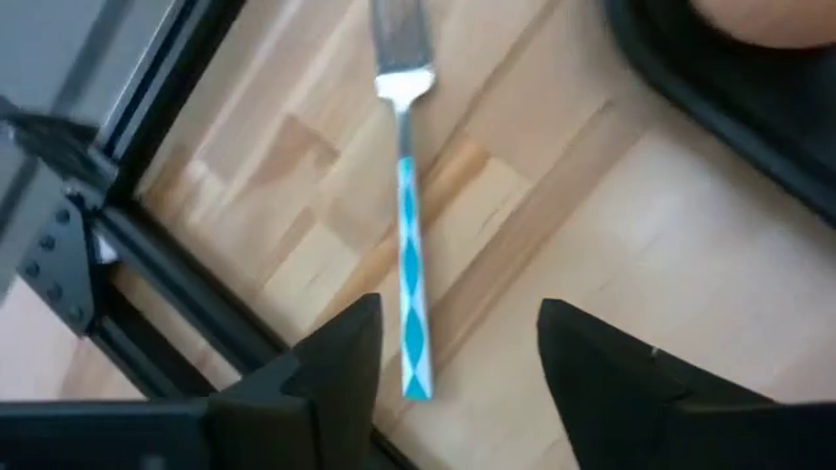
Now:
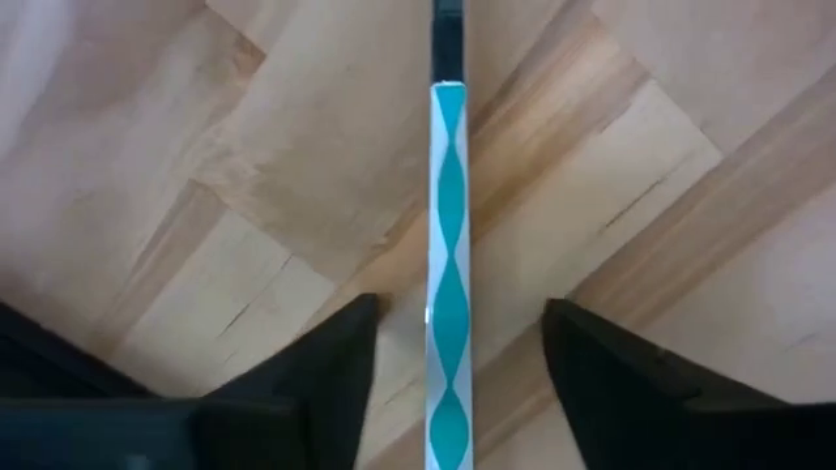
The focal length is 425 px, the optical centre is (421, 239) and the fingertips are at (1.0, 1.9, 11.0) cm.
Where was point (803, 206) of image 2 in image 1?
[580, 204]
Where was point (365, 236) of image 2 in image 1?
[374, 233]
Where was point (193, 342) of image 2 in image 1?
[292, 292]
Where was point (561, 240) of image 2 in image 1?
[466, 230]
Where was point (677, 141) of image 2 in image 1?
[510, 179]
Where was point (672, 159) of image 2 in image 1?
[508, 188]
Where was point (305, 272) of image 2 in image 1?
[347, 251]
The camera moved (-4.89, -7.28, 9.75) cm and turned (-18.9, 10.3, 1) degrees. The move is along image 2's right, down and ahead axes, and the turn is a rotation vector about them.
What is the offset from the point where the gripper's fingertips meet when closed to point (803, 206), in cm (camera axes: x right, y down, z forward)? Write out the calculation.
Same point in image 1: (580, 204)
Lens distortion: small
Corrected for the turn = (580, 204) rotated by (18.9, -10.3, -1) degrees = (505, 56)
Disparity in x = 505 - 803 = -298 px
Pixels from centre = 505 - 421 = 84 px
Depth = (focal length * move right - pixels from centre * move ahead) / disparity = (425 * (-4.89) - 84 * 9.75) / (-298) = (-2078.25 - 819) / (-298) = -2897.25 / (-298) = 9.7 cm
Right of the camera: about 8.9 cm
Down from the camera: about -0.8 cm
From the fingertips = (right, down, depth) - fingertips = (8.9, -0.8, 9.7) - (1.0, 1.9, 11.0) = (7.9, -2.7, -1.3) cm
Between the fingers? no
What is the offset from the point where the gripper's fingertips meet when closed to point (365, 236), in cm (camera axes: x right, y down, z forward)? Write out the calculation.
Same point in image 1: (374, 233)
Lens distortion: small
Corrected for the turn = (374, 233) rotated by (18.9, -10.3, -1) degrees = (286, 85)
Disparity in y = 85 - 236 = -151 px
Pixels from centre = 85 - 239 = -154 px
Depth = (focal length * move down - pixels from centre * move ahead) / disparity = (425 * (-7.28) - (-154) * 9.75) / (-151) = (-3094 - (-1501.5)) / (-151) = -1592.5 / (-151) = 10.5 cm
Right of the camera = (x - centre x) * depth / focal length = (365 - 421) * 10.5 / 425 = -1.4 cm
Down from the camera = (y - centre y) * depth / focal length = (236 - 239) * 10.5 / 425 = -0.1 cm
From the fingertips = (right, down, depth) - fingertips = (-1.4, -0.1, 10.5) - (1.0, 1.9, 11.0) = (-2.4, -2.0, -0.5) cm
Between the fingers? no
